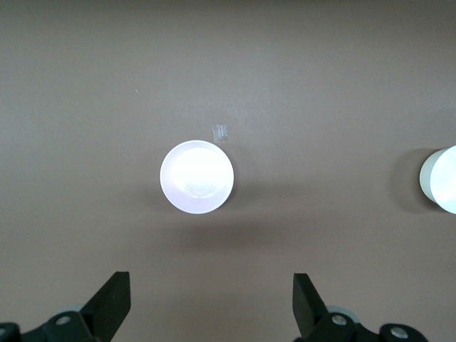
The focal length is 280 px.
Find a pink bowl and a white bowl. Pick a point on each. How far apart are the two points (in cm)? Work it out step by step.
Pink bowl: pixel (196, 177), depth: about 49.0 cm
White bowl: pixel (443, 179), depth: about 48.2 cm
Gap across the image: about 43.6 cm
Depth gap = 49.0 - 48.2 = 0.8 cm
Total distance = sqrt(gap across the image^2 + depth gap^2) = sqrt(43.6^2 + 0.8^2) = 43.6 cm
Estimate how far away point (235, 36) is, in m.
0.468
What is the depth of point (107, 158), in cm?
48.7
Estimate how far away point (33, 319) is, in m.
0.516
